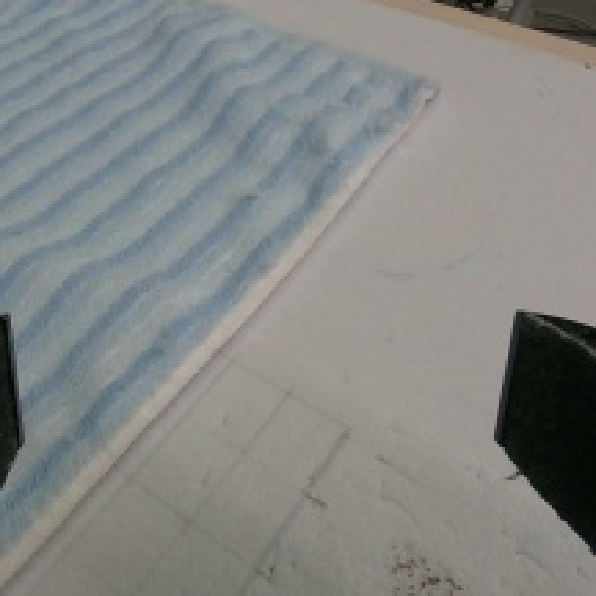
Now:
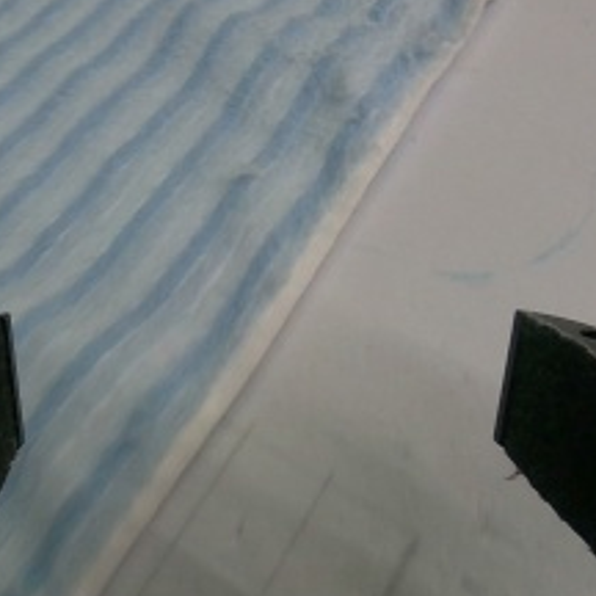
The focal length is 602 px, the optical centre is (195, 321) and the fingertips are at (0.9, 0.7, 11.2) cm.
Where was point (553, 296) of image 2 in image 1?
[455, 295]
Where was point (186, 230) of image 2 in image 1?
[203, 228]
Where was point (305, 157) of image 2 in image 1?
[294, 188]
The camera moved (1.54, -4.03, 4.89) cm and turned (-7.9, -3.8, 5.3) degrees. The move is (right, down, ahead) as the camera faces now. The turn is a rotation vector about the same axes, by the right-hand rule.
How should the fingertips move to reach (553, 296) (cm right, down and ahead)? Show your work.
Match in image 1: (455, 295)
Lens distortion: small
Corrected for the turn = (455, 295) rotated by (7.9, 3.8, -5.3) degrees = (502, 181)
Shift in y = 181 - 296 = -115 px
Pixels from centre = 181 - 321 = -140 px
Depth = (focal length × move down - pixels from centre × move ahead) / shift = (602 × (-4.03) - (-140) × 4.89) / (-115) = (-2426.06 - (-684.6)) / (-115) = -1741.46 / (-115) = 15.1 cm
Right of the camera = (x - centre x) × depth / focal length = (553 - 195) × 15.1 / 602 = 9.0 cm
Down from the camera = (y - centre y) × depth / focal length = (296 - 321) × 15.1 / 602 = -0.6 cm
Offset = (right, down, depth) - fingertips = (9.0, -0.6, 15.1) - (0.9, 0.7, 11.2) = (8.1, -1.3, 3.9) cm
Is that point where the fingertips would close? no
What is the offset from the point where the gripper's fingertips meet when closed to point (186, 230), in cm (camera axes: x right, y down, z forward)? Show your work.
Match in image 1: (203, 228)
Lens distortion: small
Corrected for the turn = (203, 228) rotated by (7.9, 3.8, -5.3) degrees = (231, 138)
Shift in y = 138 - 230 = -92 px
Pixels from centre = 138 - 321 = -183 px
Depth = (focal length × move down - pixels from centre × move ahead) / shift = (602 × (-4.03) - (-183) × 4.89) / (-92) = (-2426.06 - (-894.87)) / (-92) = -1531.19 / (-92) = 16.6 cm
Right of the camera = (x - centre x) × depth / focal length = (186 - 195) × 16.6 / 602 = -0.2 cm
Down from the camera = (y - centre y) × depth / focal length = (230 - 321) × 16.6 / 602 = -2.5 cm
Offset = (right, down, depth) - fingertips = (-0.2, -2.5, 16.6) - (0.9, 0.7, 11.2) = (-1.1, -3.2, 5.4) cm
Is that point where the fingertips would close? no
